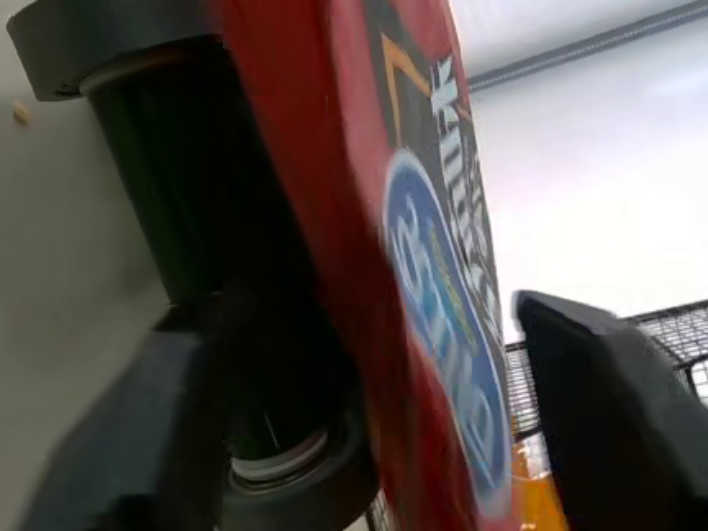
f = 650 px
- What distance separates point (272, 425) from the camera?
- 0.129m
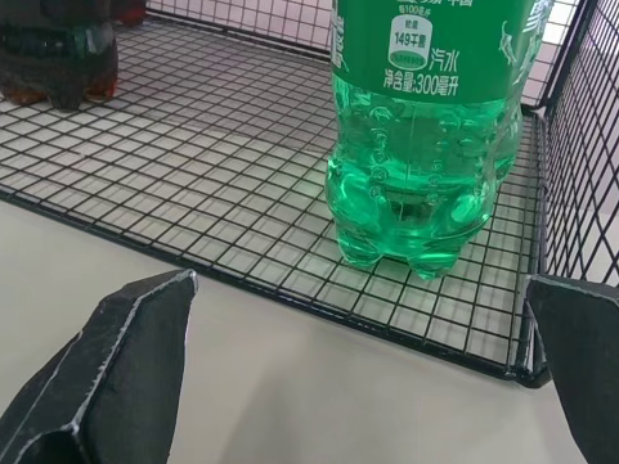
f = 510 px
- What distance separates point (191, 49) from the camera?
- 0.353m
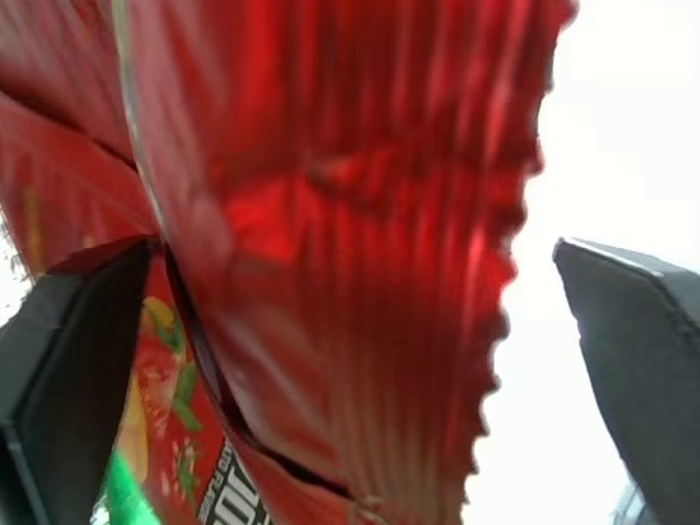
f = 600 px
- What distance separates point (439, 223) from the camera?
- 0.081m
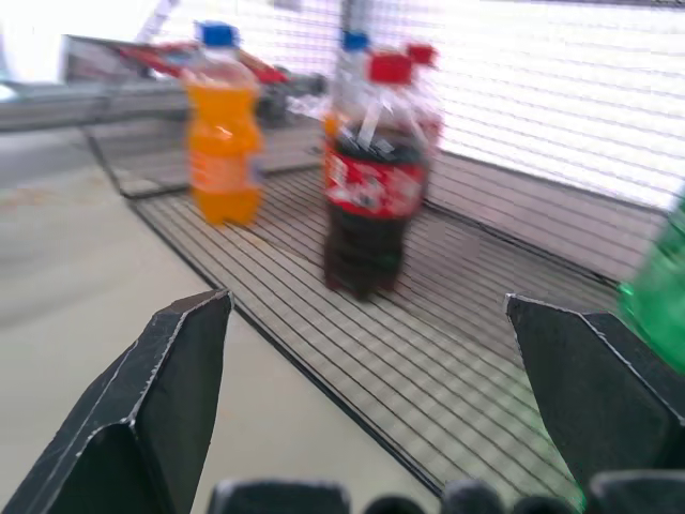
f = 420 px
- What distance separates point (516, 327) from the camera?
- 0.099m
